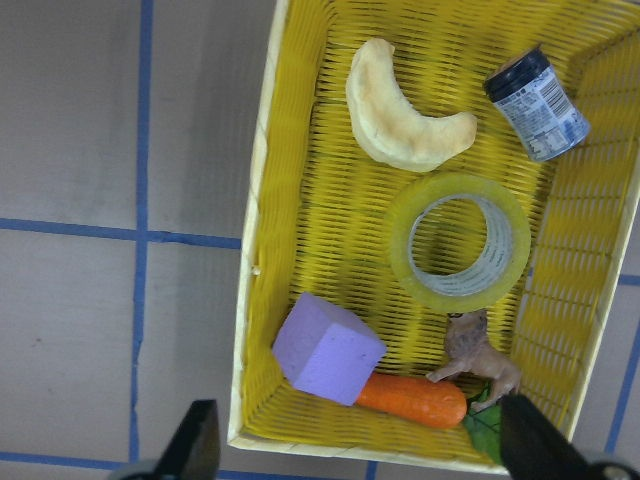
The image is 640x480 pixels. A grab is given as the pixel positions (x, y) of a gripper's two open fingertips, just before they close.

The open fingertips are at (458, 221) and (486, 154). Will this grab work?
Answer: Yes

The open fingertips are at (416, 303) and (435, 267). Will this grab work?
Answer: Yes

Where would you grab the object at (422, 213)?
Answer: [[402, 299], [432, 261]]

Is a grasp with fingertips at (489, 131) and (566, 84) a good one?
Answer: Yes

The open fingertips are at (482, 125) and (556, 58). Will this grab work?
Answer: Yes

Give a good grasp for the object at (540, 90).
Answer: [[494, 132], [561, 80]]

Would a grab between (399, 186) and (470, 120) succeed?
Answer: No

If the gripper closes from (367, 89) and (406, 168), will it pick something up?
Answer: No

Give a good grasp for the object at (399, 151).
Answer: [[361, 167], [419, 92]]

